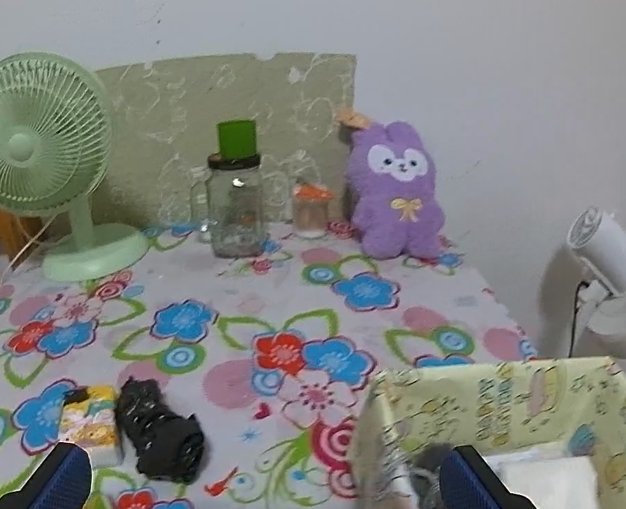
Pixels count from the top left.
Operator: Please report the distance between the lens and point <226, 5>. A rough figure will do.
Robot: It's roughly 56 cm from the lens.
Operator: Estimate depth: point <40, 59>. A rough figure will do.
Robot: 37 cm from the camera.
Operator: Give an estimate of the distance between point <166, 294> and point <137, 496>. A rough figure will do.
Robot: Close to 28 cm.
